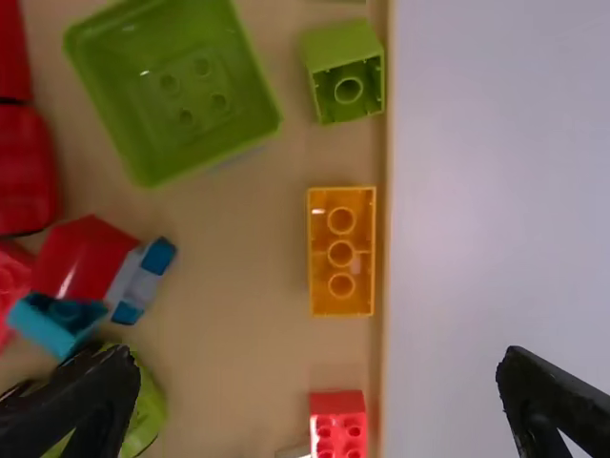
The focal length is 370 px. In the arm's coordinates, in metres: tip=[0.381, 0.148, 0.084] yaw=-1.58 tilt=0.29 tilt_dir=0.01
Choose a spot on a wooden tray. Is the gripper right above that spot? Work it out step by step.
Wooden tray: pixel (238, 305)
Going straight down, the gripper lands at: (315, 274)
Gap right in the image: about -0.043 m
Gap up in the image: about -0.023 m
Image right, in the arm's axes = (cos(yaw), sin(yaw)) = (cos(-1.58), sin(-1.58)) = (-0.009, -1.000)
Image up, in the arm's axes = (-sin(yaw), cos(yaw)) = (1.000, -0.009)
Move = gap right * image right + gap up * image up = -0.043 * (-0.009, -1.000) + (-0.023) * (1.000, -0.009) = (-0.023, 0.043) m
Goal = tip + move = (0.381, 0.148) + (-0.023, 0.043) = (0.358, 0.191) m
Distance to move = sqrt((-0.023)^2 + 0.043^2) = 0.049 m
Lined up (within 0.02 m)? 0.049 >= 0.02, so no
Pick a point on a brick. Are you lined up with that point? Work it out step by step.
Brick: pixel (342, 252)
Going straight down, the gripper lands at: (315, 274)
Gap right in the image: about 0.013 m
Gap up in the image: about 0.011 m
Image right, in the arm's axes = (cos(yaw), sin(yaw)) = (cos(-1.58), sin(-1.58)) = (-0.009, -1.000)
Image up, in the arm's axes = (-sin(yaw), cos(yaw)) = (1.000, -0.009)
Move = gap right * image right + gap up * image up = 0.013 * (-0.009, -1.000) + 0.011 * (1.000, -0.009) = (0.011, -0.013) m
Goal = tip + move = (0.381, 0.148) + (0.011, -0.013) = (0.392, 0.135) m
Distance to move = sqrt(0.011^2 + (-0.013)^2) = 0.017 m
Lined up (within 0.02 m)? 0.017 < 0.02, so yes
